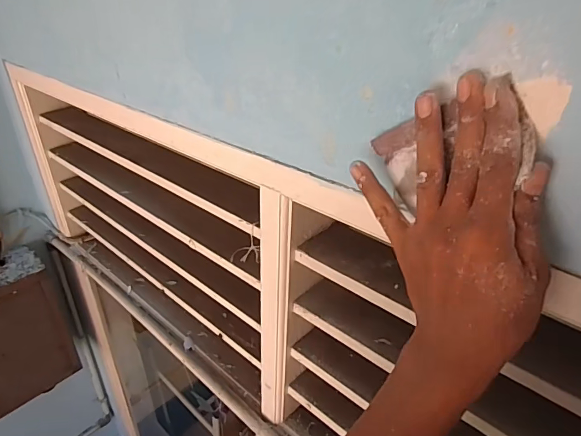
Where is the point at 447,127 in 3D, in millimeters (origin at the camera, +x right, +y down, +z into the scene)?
(103, -59, 305)

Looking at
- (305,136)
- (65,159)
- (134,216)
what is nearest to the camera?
(305,136)

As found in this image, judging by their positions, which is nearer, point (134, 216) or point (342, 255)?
point (342, 255)

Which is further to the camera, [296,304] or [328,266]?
[296,304]

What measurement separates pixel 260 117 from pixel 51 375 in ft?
3.739

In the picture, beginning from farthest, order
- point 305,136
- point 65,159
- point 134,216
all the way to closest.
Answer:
1. point 65,159
2. point 134,216
3. point 305,136

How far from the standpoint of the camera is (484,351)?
27.0cm

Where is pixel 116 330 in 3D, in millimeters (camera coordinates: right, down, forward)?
(-591, 382, 1351)

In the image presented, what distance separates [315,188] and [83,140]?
2.031 ft

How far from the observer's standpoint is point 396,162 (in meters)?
0.337

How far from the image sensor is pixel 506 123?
0.274m

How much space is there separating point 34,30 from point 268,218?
0.574 meters

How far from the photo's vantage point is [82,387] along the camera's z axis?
1.449 meters

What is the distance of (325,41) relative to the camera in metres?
0.349

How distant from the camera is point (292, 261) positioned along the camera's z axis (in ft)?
1.681

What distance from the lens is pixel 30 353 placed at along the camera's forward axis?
1061mm

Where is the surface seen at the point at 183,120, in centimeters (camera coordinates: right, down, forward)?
(-13.4, -11.8, 51.8)

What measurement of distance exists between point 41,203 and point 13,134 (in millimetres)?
202

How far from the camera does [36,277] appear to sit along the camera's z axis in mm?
1032

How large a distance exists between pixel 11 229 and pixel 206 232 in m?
0.689

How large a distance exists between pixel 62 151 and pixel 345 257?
76.6 cm

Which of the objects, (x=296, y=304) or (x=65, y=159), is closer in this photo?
(x=296, y=304)

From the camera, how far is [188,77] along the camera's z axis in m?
0.475
